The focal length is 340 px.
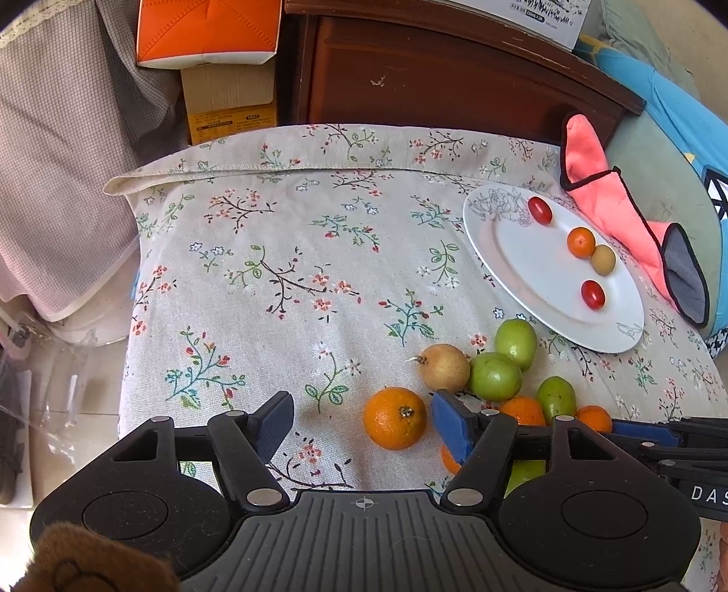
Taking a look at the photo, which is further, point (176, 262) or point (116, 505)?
point (176, 262)

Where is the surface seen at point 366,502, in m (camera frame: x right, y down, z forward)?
(0.001, 0.040, 0.058)

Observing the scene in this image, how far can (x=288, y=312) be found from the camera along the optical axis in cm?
20.4

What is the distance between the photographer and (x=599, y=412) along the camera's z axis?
157mm

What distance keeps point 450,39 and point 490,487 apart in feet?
1.171

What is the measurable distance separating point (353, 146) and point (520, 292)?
0.653 feet

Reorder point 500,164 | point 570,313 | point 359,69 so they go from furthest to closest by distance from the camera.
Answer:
point 500,164, point 359,69, point 570,313

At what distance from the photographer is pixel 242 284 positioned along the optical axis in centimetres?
21.1

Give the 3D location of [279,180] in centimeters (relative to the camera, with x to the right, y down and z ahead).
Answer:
(-7.5, -10.4, 28.8)

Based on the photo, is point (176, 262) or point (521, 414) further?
point (176, 262)

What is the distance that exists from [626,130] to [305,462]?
1.932ft

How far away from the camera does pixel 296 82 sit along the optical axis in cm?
30.5

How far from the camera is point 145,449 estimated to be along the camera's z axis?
2.89 inches

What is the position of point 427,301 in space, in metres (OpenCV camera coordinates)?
(0.042, 0.004, 0.226)

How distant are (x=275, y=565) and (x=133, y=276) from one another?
0.533m

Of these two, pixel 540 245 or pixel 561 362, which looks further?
pixel 540 245

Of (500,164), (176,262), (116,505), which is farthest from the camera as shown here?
(500,164)

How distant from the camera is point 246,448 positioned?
78 millimetres

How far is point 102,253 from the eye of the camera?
0.376 m

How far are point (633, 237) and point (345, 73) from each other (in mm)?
386

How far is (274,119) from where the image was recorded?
434mm

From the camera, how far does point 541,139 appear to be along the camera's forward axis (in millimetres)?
377

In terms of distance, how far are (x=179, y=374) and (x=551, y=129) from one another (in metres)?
0.480
